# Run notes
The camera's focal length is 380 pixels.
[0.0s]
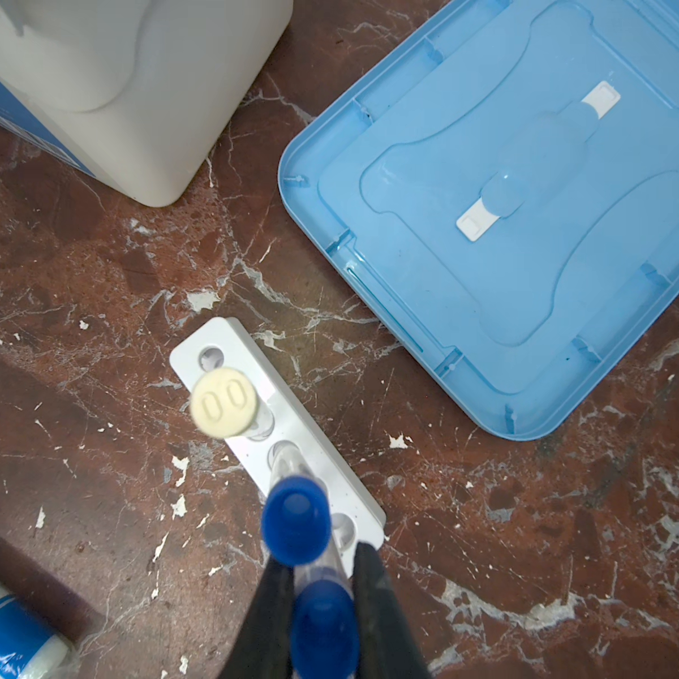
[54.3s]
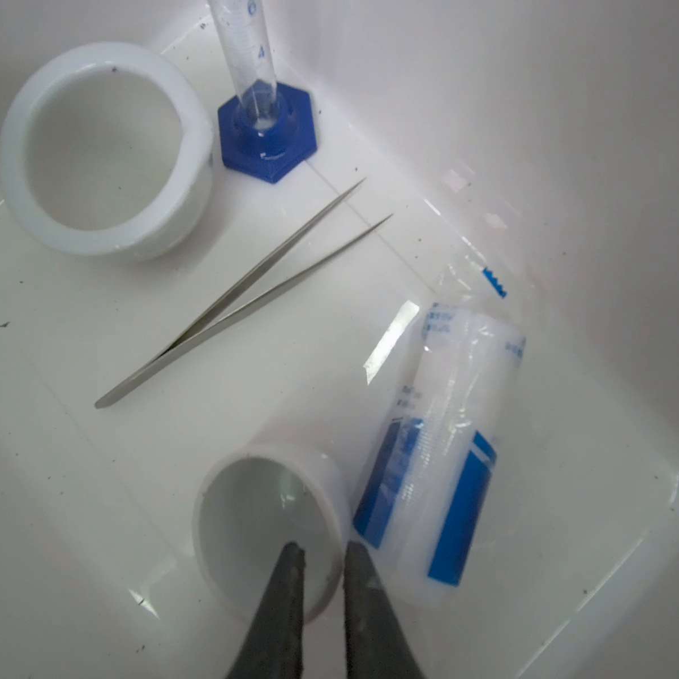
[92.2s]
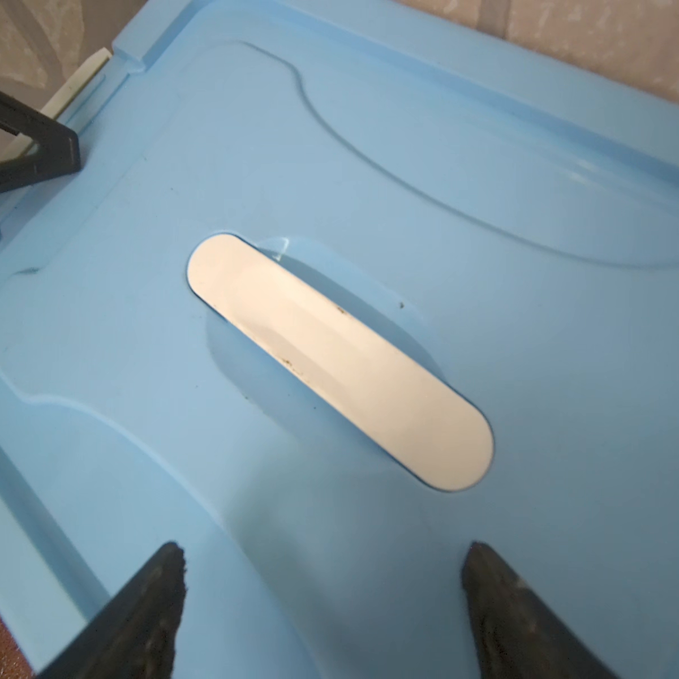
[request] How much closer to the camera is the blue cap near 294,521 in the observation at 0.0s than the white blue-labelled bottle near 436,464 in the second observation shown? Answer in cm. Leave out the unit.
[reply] 3
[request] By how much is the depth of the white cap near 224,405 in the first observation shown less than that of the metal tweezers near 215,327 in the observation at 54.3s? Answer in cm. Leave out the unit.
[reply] 6
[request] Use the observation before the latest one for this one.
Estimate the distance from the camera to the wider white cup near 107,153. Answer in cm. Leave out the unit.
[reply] 14
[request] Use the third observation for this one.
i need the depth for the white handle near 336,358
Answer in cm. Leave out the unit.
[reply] 11
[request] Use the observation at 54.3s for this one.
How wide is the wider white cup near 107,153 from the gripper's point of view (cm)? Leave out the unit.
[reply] 7
